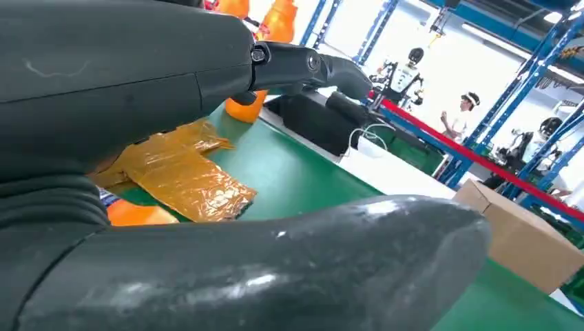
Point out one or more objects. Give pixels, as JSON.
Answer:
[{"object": "sheet", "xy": [178, 176]}]

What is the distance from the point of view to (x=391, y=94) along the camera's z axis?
11.824ft

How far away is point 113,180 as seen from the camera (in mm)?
327

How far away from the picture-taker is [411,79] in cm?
355.9
